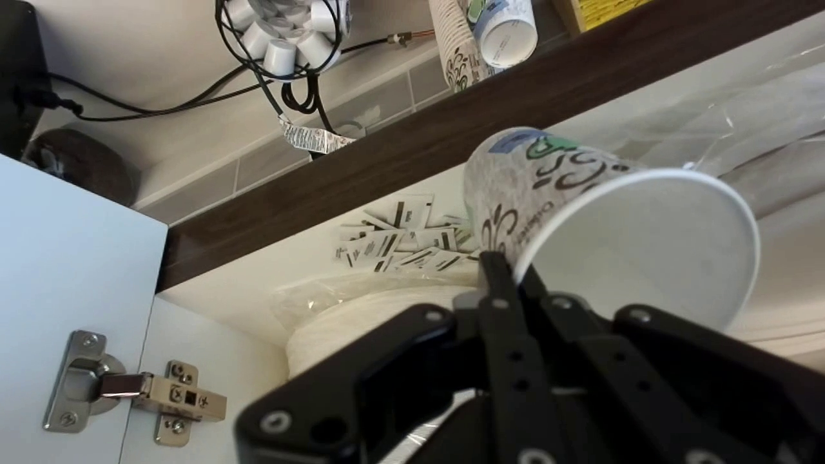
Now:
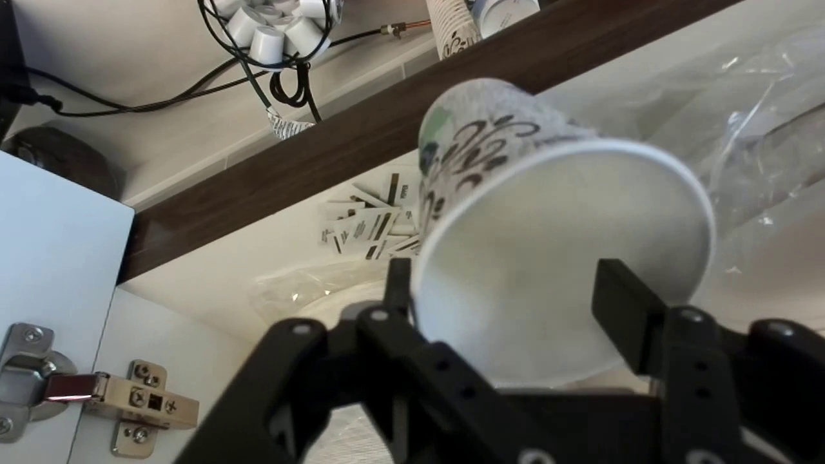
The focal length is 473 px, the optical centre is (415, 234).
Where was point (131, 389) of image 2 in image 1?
[171, 387]
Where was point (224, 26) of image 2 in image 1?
[239, 38]
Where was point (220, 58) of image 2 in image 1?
[232, 64]
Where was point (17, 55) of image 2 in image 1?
[40, 61]
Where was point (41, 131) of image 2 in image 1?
[62, 133]
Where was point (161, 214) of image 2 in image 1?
[192, 230]
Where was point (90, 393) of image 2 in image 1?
[138, 390]
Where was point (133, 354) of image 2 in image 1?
[170, 355]
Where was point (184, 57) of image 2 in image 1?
[198, 63]
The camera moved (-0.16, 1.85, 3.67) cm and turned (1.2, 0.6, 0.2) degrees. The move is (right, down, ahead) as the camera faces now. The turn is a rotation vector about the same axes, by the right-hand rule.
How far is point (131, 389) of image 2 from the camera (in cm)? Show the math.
Match in image 1: (171, 387)
Lens distortion: small
Corrected for the turn = (171, 387) rotated by (-1.2, -0.6, -0.2) degrees = (163, 400)
Parallax in x = 163 − 131 = 32 px
Pixels from centre = 163 − 415 = -252 px
Depth = (focal length × move right − pixels from centre × move ahead) ÷ parallax = (473 × (-0.16) − (-252) × 3.67) ÷ 32 = (-75.68 − (-924.84)) ÷ 32 = 849.16 ÷ 32 = 26.5 cm
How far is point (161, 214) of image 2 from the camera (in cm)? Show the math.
Match in image 1: (192, 230)
Lens distortion: small
Corrected for the turn = (192, 230) rotated by (-1.2, -0.6, -0.2) degrees = (186, 241)
Parallax in y = 241 − 214 = 27 px
Pixels from centre = 241 − 234 = 7 px
Depth = (focal length × move down − pixels from centre × move ahead) ÷ parallax = (473 × 1.85 − 7 × 3.67) ÷ 27 = (875.05 − 25.69) ÷ 27 = 849.36 ÷ 27 = 31.5 cm
